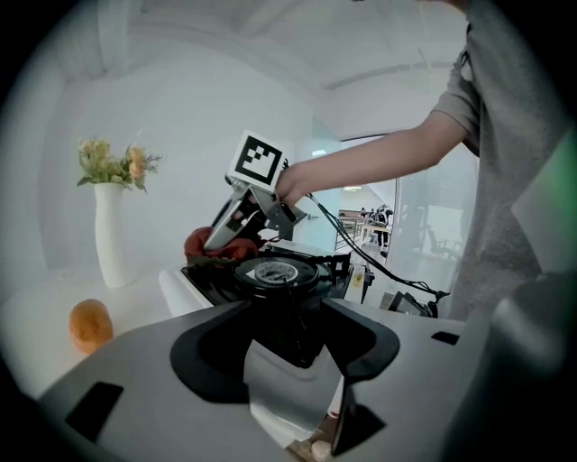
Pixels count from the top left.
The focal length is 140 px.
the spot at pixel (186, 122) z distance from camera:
646 millimeters
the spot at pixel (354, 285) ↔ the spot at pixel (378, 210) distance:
4339 millimeters
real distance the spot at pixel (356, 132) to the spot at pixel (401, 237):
1783 millimeters
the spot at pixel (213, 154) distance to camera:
843 millimeters
